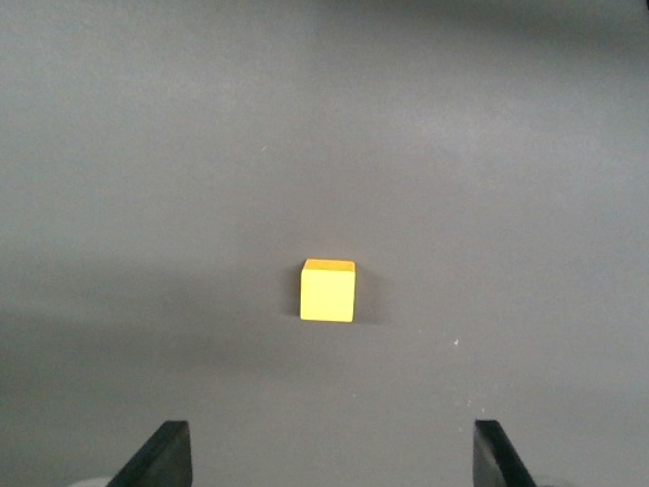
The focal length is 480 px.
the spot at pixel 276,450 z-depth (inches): 21.2
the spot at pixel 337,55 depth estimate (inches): 18.4
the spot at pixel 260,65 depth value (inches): 18.6
